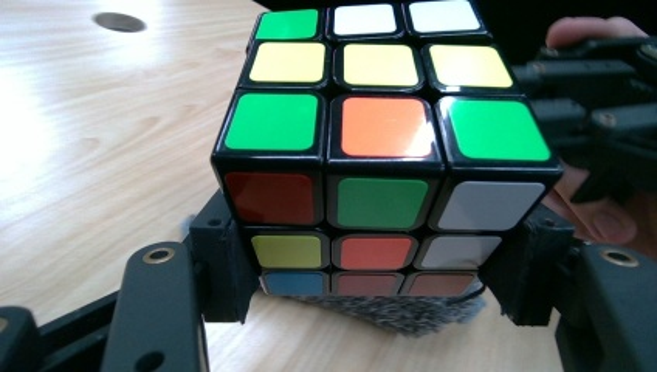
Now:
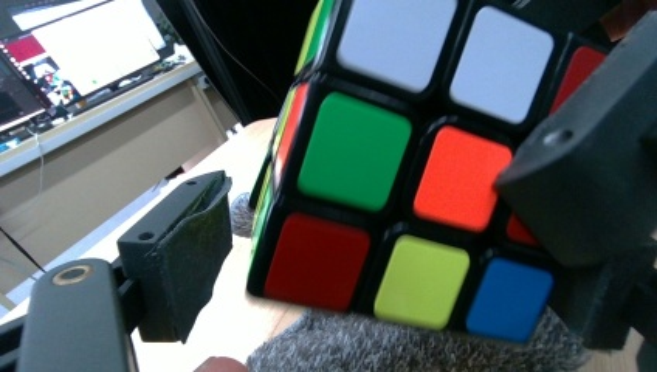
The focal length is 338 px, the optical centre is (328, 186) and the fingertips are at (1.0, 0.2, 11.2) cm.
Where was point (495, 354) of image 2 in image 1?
[406, 298]
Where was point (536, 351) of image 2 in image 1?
[433, 304]
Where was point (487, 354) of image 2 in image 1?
[396, 299]
